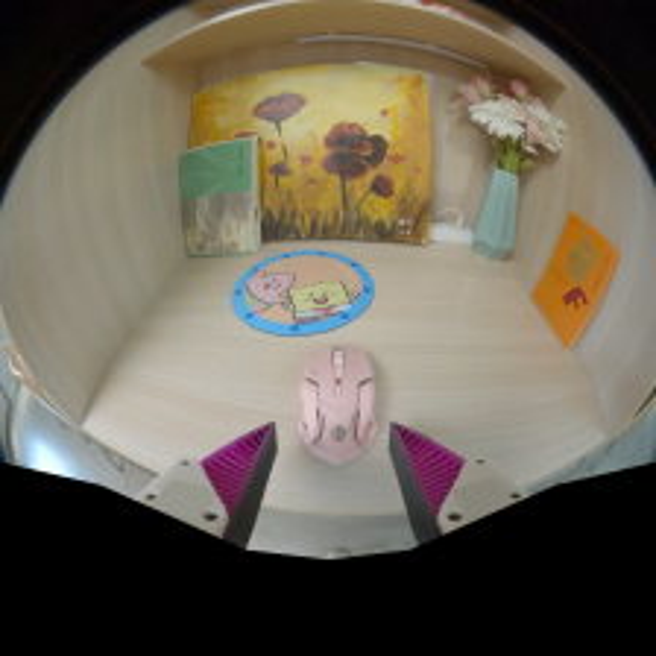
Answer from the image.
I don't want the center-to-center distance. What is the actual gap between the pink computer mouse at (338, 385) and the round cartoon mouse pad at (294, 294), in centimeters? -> 6.2
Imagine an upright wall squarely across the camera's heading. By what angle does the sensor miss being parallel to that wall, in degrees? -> 44
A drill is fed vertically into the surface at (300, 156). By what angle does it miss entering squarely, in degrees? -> 78
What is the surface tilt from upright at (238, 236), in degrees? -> 14
